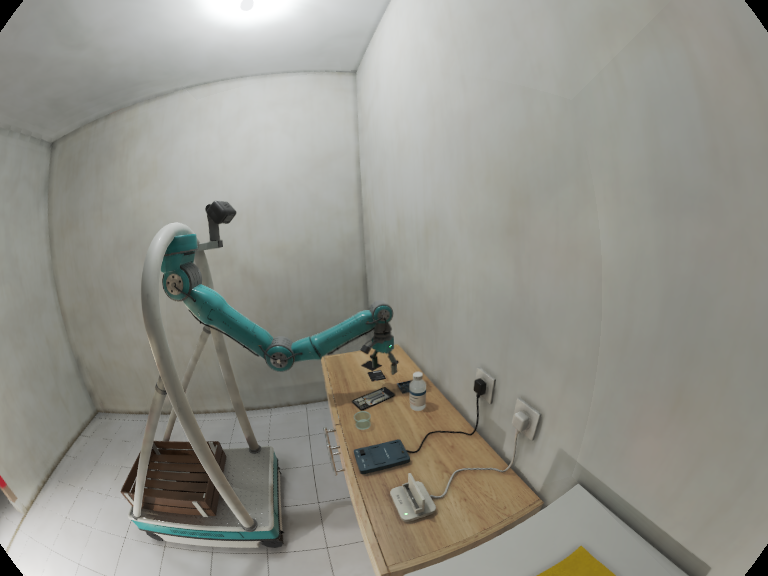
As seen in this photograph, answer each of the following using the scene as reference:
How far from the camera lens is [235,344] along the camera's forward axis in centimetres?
184.1

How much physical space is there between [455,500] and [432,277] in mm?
729

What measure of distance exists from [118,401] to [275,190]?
2413 mm

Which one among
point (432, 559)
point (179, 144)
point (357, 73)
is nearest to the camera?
point (432, 559)

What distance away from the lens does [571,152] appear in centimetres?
36.9

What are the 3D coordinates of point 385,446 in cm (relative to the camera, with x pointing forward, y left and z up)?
(72.7, -0.4, -46.6)

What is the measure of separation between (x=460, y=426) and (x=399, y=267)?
0.775 metres

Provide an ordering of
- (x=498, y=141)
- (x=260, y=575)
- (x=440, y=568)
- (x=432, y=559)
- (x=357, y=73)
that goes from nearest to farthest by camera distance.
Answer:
(x=440, y=568), (x=432, y=559), (x=498, y=141), (x=260, y=575), (x=357, y=73)

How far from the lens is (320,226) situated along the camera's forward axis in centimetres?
186.2

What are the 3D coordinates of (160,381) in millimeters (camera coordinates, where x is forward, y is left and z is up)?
(584, 640, -268)

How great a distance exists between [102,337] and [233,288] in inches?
55.26

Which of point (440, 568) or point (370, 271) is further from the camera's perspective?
point (370, 271)

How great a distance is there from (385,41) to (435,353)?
5.081ft

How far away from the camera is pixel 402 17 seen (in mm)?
819

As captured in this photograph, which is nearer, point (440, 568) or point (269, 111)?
point (440, 568)

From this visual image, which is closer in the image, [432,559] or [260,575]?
[432,559]

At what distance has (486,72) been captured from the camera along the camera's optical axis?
0.509m

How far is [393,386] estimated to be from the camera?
108.3 cm

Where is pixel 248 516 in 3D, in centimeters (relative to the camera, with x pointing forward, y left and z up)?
(76.9, 55.5, -93.6)

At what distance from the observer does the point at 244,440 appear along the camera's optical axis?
1614 mm

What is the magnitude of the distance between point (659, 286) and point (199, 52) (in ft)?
7.194

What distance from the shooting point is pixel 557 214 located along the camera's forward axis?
435 millimetres

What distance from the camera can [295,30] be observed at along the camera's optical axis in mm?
1048
